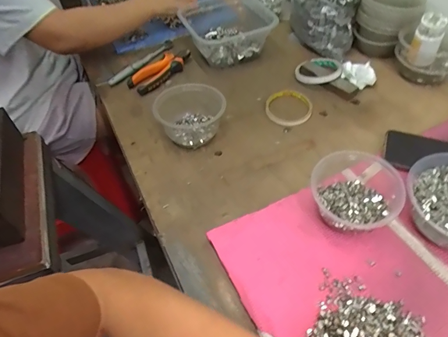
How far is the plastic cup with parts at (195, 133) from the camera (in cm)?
60.9
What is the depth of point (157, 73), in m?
0.719
